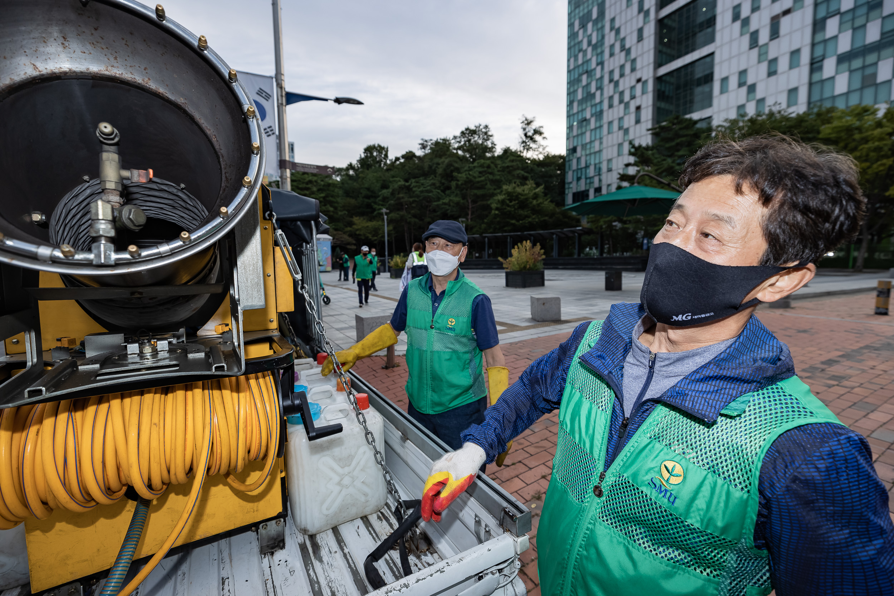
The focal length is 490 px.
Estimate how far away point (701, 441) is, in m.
0.867
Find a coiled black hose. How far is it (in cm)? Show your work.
Position in the image: (135, 194)
Edges: (51, 219), (197, 199)
Span in pixels = √((197 - 51)² + (219 - 199)²) = 147 px
Actual span ≈ 34.2 cm
Distance from the camera = focal length × actual span / span in pixels = 490 × 34.2 / 147 = 114.0 cm
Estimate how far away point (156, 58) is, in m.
1.040
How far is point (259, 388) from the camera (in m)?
1.164
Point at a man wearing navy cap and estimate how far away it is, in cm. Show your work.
Position in the image: (442, 339)
Edges: (435, 222), (450, 447)
Span in pixels = √((450 - 435)² + (447 - 222)²) = 225 px
Actual span ≈ 85.1 cm
Distance from the camera = focal length × actual span / span in pixels = 490 × 85.1 / 225 = 185.3 cm
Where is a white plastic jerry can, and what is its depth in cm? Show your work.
Position in the image: (333, 468)
Edges: (317, 532), (358, 395)
Span in pixels = √((358 - 317)² + (532 - 395)²) = 143 px
Actual span ≈ 40.7 cm
Distance from the camera = focal length × actual span / span in pixels = 490 × 40.7 / 143 = 139.5 cm
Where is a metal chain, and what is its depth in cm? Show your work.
Position in the image: (335, 362)
Edges: (268, 215), (405, 515)
Span in pixels = √((405 - 268)² + (515 - 215)²) = 330 px
Actual span ≈ 90.9 cm
Distance from the camera = focal length × actual span / span in pixels = 490 × 90.9 / 330 = 135.0 cm
